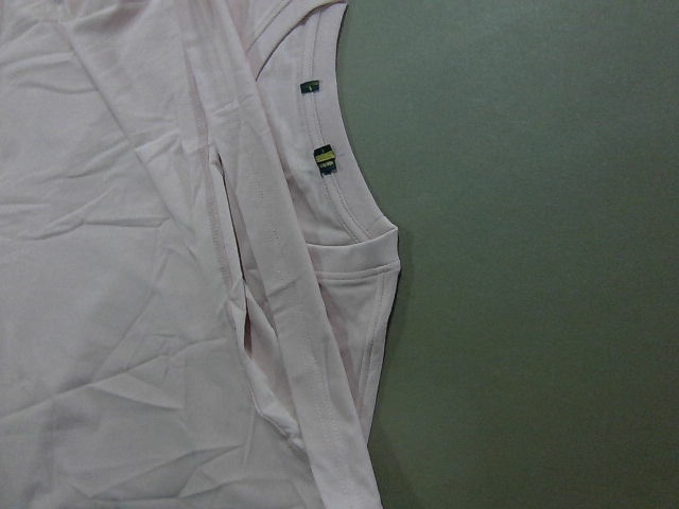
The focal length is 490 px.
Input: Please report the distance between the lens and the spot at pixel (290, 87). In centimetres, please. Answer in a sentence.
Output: I'd estimate 31.8 centimetres.
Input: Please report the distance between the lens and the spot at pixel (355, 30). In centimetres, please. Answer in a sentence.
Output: I'd estimate 31.0 centimetres.
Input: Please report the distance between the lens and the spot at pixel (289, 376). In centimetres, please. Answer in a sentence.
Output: I'd estimate 29.7 centimetres.
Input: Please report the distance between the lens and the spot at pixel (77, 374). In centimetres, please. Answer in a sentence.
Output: I'd estimate 34.4 centimetres.
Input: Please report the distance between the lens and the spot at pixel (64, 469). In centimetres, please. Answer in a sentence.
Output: I'd estimate 33.7 centimetres.
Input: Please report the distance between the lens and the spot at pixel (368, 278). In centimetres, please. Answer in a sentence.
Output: I'd estimate 28.8 centimetres.
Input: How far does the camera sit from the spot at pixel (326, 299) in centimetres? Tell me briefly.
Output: Approximately 29.5 centimetres.
